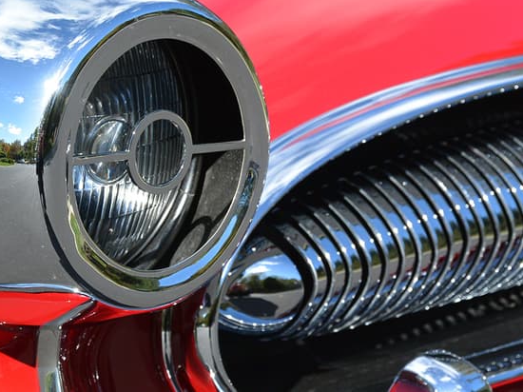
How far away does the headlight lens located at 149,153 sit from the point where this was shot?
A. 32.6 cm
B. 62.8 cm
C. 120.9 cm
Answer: C
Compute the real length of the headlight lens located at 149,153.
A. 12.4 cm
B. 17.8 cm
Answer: B
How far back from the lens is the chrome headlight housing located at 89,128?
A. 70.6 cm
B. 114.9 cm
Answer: B
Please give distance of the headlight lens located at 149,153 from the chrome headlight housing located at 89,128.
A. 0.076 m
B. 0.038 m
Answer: A
